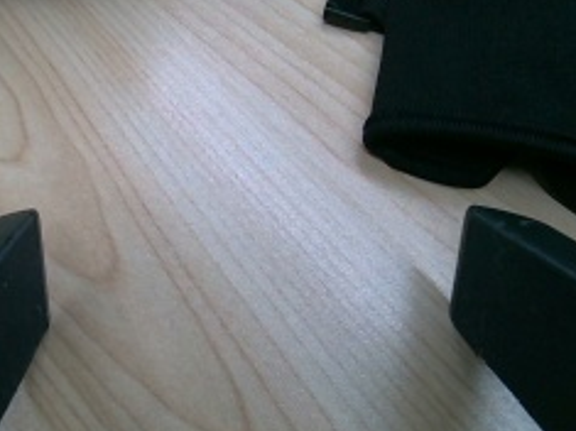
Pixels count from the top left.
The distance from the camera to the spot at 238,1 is 0.142 m.
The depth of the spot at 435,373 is 0.104 m.
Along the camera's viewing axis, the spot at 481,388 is 0.104 m out.
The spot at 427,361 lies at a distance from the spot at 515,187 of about 0.047 m.
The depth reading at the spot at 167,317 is 0.100 m.
